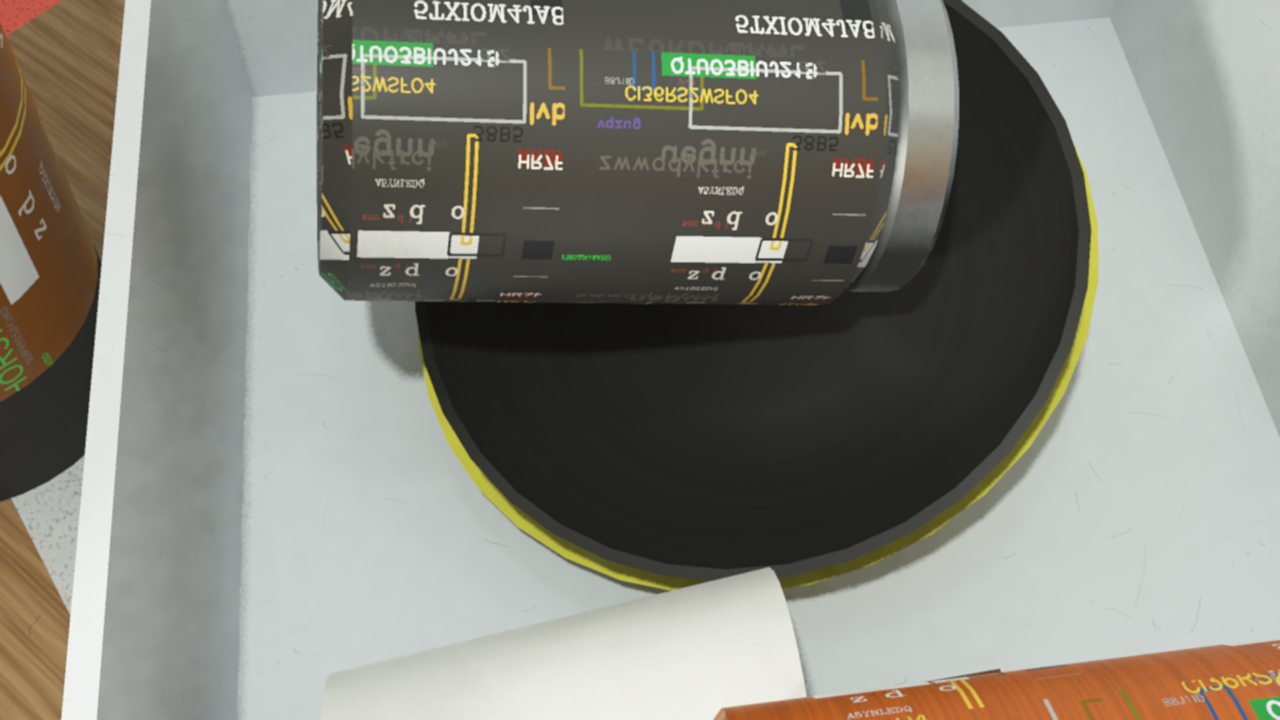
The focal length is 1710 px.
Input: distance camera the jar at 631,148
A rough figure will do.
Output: 376 mm.
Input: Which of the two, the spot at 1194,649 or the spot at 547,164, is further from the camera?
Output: The spot at 547,164.
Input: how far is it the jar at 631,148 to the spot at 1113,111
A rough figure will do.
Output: 236 mm.
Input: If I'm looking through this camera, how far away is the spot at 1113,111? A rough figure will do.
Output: 551 mm.
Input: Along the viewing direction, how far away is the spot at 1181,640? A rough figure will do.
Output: 440 mm.
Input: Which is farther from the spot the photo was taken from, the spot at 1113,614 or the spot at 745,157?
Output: The spot at 1113,614.
